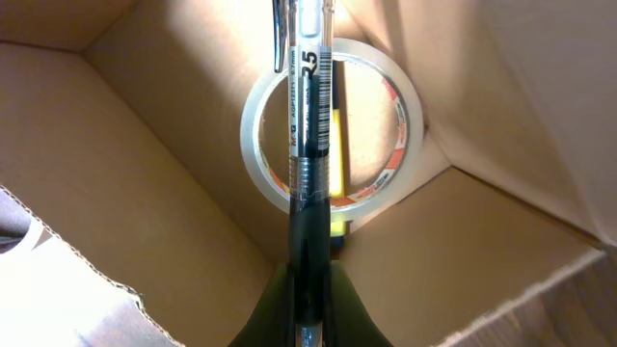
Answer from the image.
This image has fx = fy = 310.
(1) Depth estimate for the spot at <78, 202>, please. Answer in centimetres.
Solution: Approximately 10.6 centimetres.
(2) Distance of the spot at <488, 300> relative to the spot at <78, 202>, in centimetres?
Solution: Approximately 14.5 centimetres.
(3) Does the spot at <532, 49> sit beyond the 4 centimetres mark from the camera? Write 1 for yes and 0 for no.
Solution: 1
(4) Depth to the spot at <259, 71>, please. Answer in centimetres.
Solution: Approximately 17.4 centimetres.
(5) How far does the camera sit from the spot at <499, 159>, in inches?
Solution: Approximately 5.0 inches.
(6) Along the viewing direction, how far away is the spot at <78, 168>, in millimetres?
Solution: Approximately 116 millimetres.
